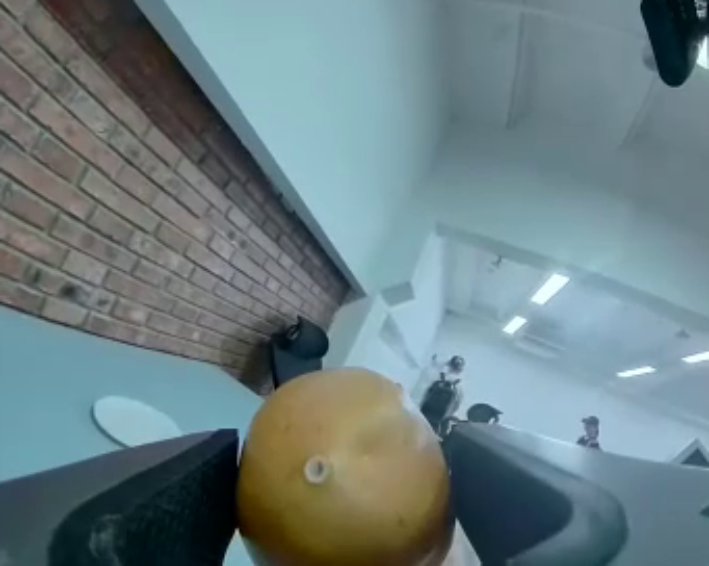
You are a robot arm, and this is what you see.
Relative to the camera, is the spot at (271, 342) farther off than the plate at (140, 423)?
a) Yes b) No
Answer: a) Yes
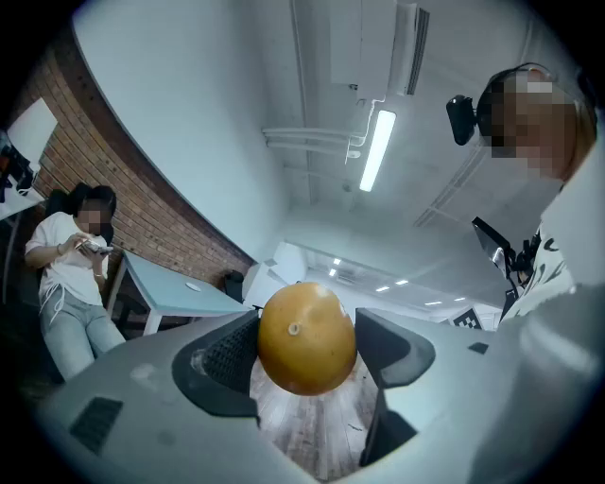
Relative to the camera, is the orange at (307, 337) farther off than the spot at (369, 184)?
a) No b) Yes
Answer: a) No
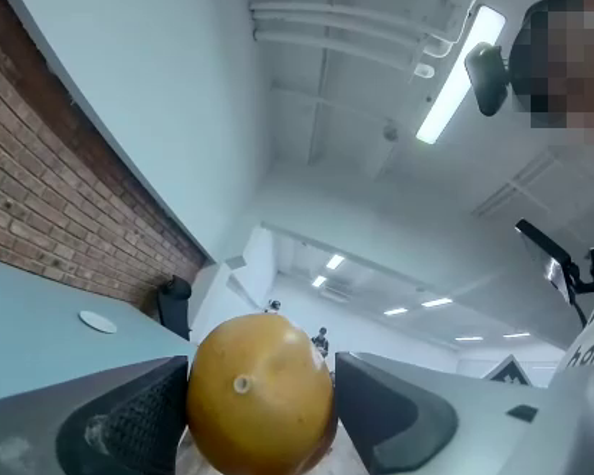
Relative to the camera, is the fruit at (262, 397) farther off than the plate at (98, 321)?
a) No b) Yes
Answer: a) No
